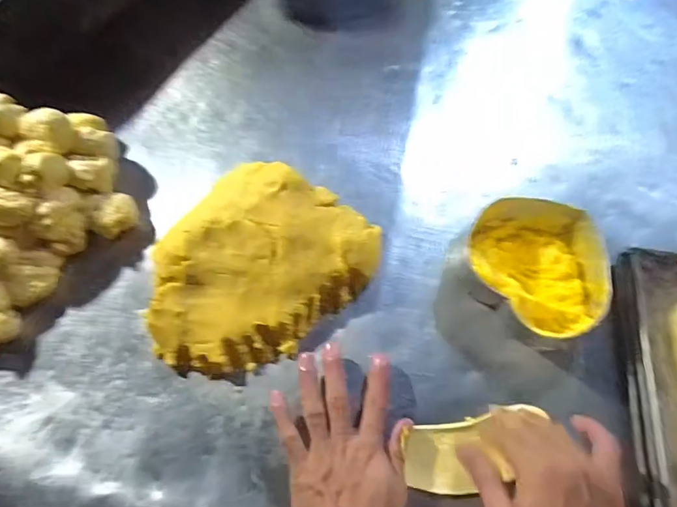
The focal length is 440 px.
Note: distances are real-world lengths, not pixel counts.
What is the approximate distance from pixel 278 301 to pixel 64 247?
0.25 meters

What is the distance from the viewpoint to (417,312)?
1.605 ft

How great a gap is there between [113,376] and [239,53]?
48.6 centimetres

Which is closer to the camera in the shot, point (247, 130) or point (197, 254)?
point (197, 254)

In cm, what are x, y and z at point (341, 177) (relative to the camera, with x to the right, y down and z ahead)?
(0.4, -9.8, 56.7)

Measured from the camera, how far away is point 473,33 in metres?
0.68

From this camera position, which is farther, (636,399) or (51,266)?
(51,266)

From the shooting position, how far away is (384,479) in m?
0.38

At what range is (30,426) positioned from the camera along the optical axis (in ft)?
1.44

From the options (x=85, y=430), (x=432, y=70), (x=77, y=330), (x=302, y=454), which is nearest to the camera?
(x=302, y=454)

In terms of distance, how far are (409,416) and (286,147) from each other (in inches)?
14.57

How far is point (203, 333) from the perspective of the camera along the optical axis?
45.1 centimetres

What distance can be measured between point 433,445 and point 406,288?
0.545 feet

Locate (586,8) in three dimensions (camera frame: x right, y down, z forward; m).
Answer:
(0.397, -0.393, 0.696)

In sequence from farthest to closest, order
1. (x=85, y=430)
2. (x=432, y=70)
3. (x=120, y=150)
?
(x=432, y=70) → (x=120, y=150) → (x=85, y=430)

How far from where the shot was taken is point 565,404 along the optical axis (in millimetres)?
449

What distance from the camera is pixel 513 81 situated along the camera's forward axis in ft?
2.10

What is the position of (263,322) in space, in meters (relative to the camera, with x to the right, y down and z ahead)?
(-0.079, 0.073, 0.457)

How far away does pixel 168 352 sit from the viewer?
466 millimetres

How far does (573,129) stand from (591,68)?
0.418ft

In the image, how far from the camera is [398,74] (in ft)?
2.08

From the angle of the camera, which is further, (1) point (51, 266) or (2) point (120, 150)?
(2) point (120, 150)

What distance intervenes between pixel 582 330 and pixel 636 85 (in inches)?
17.44
